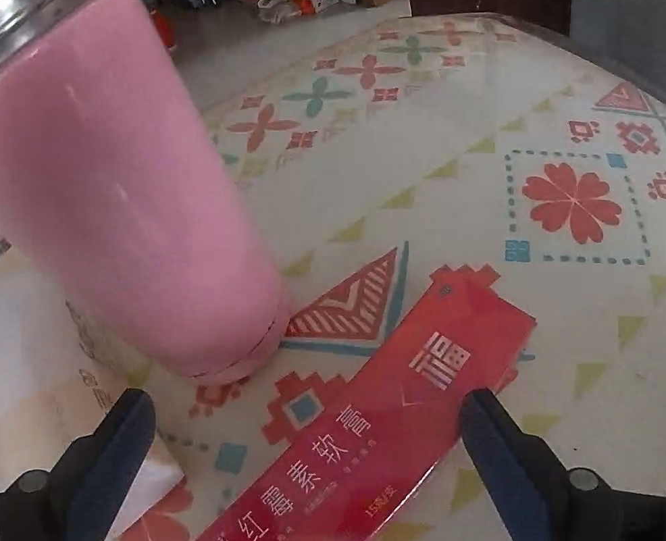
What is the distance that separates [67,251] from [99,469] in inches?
2.16

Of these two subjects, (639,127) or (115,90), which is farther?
(639,127)

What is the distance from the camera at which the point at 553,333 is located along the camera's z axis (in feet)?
0.50

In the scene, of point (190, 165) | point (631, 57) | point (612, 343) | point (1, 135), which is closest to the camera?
point (1, 135)

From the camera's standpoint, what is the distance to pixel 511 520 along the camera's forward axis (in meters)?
0.07

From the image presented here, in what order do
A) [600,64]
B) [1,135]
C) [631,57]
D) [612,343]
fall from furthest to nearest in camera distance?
[631,57] > [600,64] > [612,343] > [1,135]

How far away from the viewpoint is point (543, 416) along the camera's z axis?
13.4cm

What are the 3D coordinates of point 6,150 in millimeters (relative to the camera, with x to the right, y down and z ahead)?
(-68, -26, 65)

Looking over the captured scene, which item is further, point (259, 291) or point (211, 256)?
point (259, 291)

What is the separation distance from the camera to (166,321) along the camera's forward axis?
12.4 centimetres

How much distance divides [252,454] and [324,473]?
0.144 ft

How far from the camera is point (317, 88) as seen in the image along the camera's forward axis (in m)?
0.29

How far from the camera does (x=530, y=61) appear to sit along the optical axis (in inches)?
10.35

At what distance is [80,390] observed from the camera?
0.12 m

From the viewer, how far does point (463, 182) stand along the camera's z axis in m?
0.21

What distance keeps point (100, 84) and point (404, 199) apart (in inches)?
6.29

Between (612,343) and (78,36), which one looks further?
(612,343)

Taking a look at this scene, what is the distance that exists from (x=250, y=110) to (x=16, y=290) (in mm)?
209

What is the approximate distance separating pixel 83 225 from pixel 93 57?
41 millimetres

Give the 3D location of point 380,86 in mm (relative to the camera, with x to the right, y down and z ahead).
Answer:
(35, -129, 271)

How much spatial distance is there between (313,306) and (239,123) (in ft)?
0.55

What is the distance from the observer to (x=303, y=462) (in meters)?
0.12

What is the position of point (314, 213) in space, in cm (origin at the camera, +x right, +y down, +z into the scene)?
(-1.0, -3.0, 21.4)
